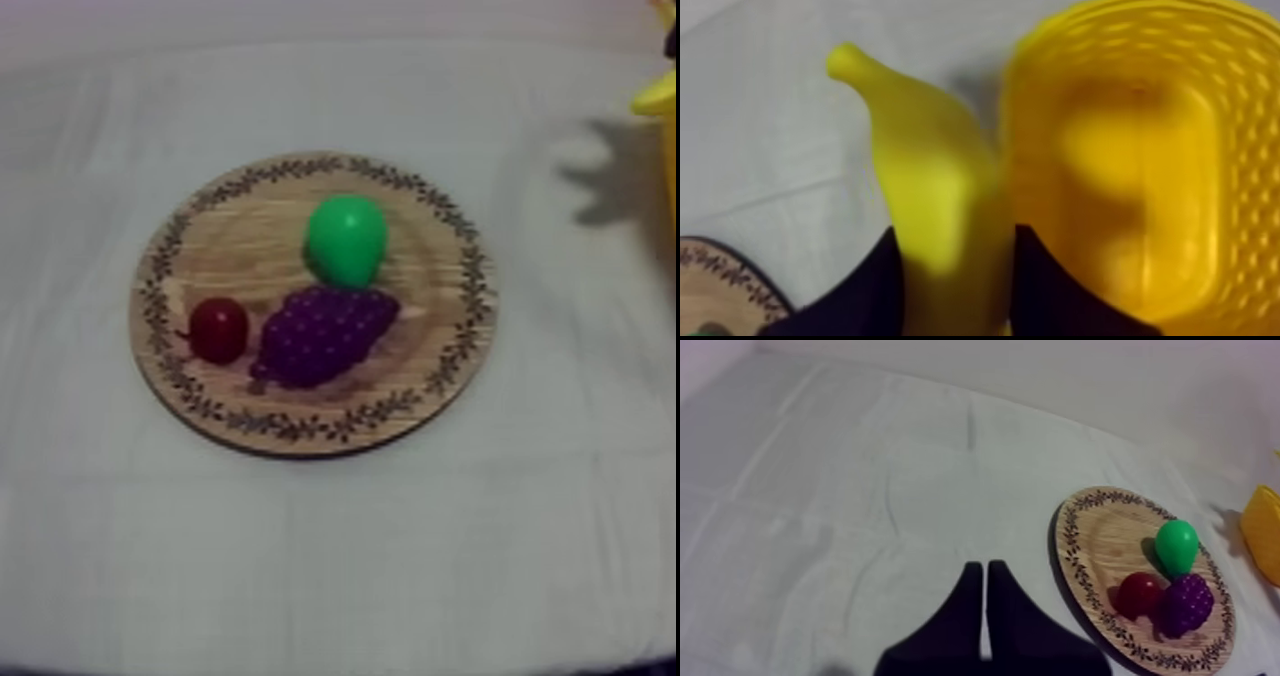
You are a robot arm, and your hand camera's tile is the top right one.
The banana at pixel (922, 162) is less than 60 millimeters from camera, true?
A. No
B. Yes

A

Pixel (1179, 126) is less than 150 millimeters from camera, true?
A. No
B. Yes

A

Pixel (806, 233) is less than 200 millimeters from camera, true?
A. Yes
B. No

B

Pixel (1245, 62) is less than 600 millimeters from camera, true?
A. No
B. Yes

B

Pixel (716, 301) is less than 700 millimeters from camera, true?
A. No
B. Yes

B

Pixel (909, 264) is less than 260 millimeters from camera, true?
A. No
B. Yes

B

